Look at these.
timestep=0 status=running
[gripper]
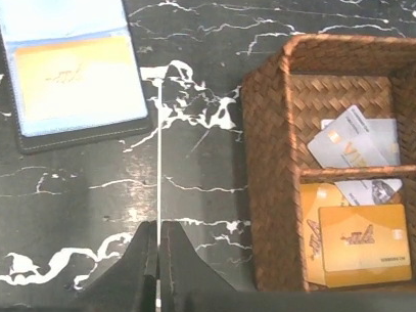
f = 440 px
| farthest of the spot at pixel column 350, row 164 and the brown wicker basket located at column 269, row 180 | the spot at pixel column 350, row 164 |
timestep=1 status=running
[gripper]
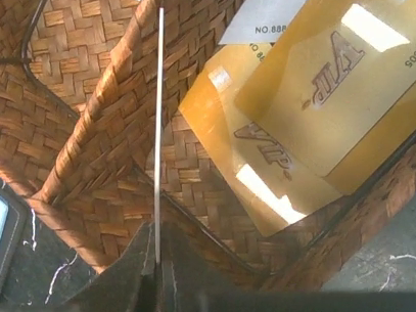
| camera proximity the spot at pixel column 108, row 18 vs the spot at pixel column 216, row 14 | the spot at pixel column 216, row 14 |
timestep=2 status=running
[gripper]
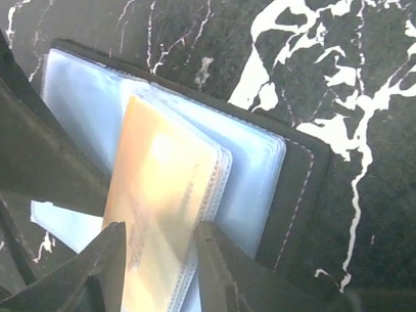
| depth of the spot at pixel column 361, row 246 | 13.1 cm |
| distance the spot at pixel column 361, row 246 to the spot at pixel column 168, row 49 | 10.0 cm |
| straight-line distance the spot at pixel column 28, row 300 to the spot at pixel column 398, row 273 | 9.8 cm |
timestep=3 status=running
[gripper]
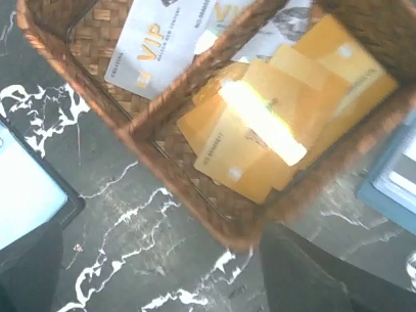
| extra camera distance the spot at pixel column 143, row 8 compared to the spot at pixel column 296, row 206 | 7.2 cm |
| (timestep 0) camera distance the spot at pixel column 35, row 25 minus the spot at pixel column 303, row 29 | -8.2 cm |
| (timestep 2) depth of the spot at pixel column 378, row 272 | 12.9 cm |
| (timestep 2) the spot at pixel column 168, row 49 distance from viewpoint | 17.5 cm |
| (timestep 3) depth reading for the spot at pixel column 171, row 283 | 32.2 cm |
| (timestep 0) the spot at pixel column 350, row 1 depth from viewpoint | 43.5 cm |
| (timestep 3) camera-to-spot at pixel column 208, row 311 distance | 32.2 cm |
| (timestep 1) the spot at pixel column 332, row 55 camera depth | 19.0 cm |
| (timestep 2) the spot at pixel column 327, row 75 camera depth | 13.3 cm |
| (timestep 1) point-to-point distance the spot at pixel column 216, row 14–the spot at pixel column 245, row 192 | 8.3 cm |
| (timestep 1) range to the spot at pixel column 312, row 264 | 16.1 cm |
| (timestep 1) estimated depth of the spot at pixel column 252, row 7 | 19.9 cm |
